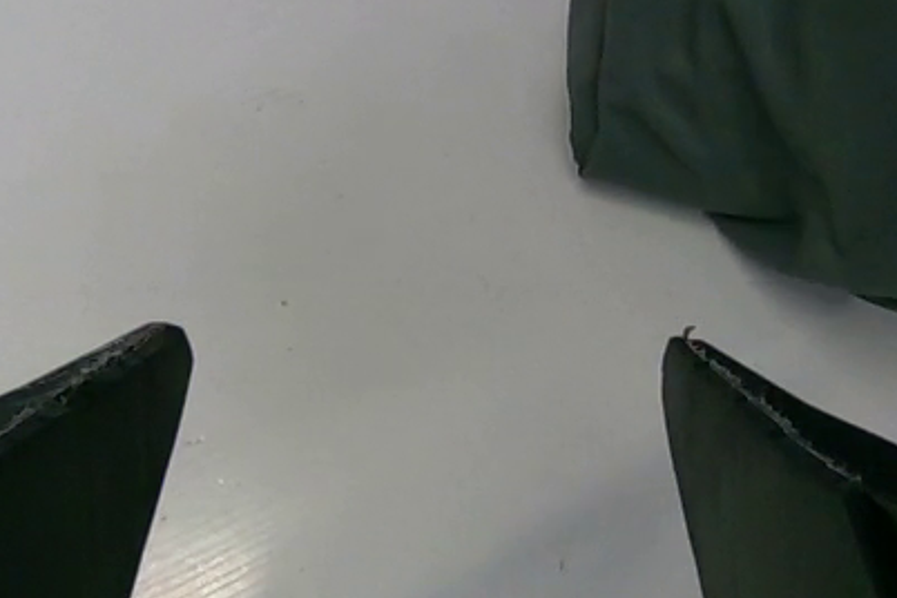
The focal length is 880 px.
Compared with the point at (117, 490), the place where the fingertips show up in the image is higher.
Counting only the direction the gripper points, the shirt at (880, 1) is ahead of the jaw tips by 188 millimetres.
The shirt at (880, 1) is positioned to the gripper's right.
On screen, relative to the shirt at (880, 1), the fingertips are lower.
